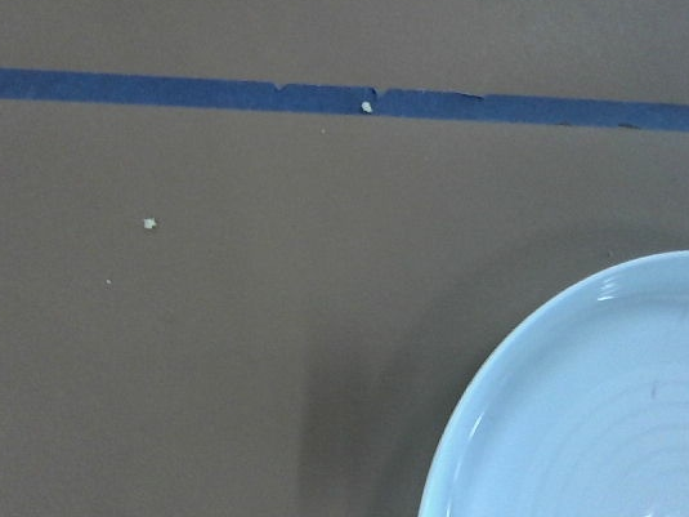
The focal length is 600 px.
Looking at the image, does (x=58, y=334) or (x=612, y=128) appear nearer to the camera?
(x=58, y=334)

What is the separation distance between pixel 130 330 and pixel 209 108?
2.87 inches

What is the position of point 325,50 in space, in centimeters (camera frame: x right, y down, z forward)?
(-0.6, -6.8, 19.7)

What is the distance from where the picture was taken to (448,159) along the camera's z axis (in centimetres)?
19.8

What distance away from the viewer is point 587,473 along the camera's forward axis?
189mm

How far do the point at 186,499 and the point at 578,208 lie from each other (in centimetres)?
15.6

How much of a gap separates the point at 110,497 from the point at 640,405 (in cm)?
16.6

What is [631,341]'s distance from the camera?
193mm

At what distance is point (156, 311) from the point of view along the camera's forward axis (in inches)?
7.17

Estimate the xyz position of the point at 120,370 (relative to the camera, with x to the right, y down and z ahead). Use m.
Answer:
(-0.067, 0.033, 0.179)

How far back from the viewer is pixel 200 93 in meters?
0.190

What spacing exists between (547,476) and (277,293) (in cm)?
10.2

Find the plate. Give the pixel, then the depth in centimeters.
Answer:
[609, 429], 19.0 centimeters

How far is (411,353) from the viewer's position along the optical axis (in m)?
0.190

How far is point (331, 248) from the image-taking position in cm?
19.0

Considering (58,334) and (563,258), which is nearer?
(58,334)

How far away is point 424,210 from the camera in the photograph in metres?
0.195

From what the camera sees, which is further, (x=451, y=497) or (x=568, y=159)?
(x=568, y=159)
